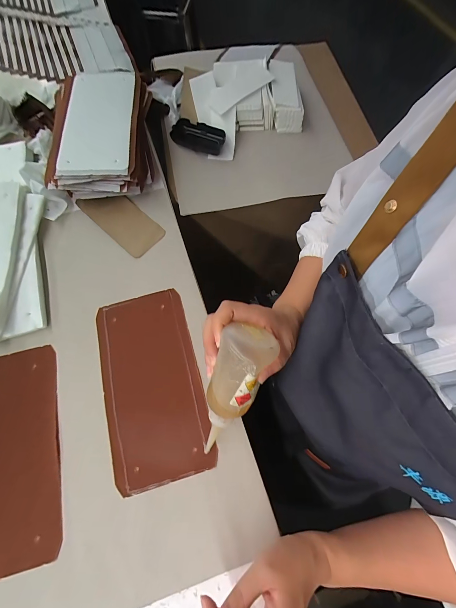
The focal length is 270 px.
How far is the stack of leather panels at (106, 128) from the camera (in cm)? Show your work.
Opposite edges: (99, 72), (99, 197)
Physical size ≈ 23.0 cm
Size in pixels = 197 - 72 = 125 px
Distance = focal length × physical size / size in pixels = 270 × 23.0 / 125 = 49.7 cm
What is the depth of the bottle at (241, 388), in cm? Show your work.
Opposite edges: (239, 322), (206, 453)
Physical size ≈ 14.8 cm
Size in pixels = √((239 - 206)² + (453 - 322)²) = 135 px
Distance = focal length × physical size / size in pixels = 270 × 14.8 / 135 = 29.6 cm
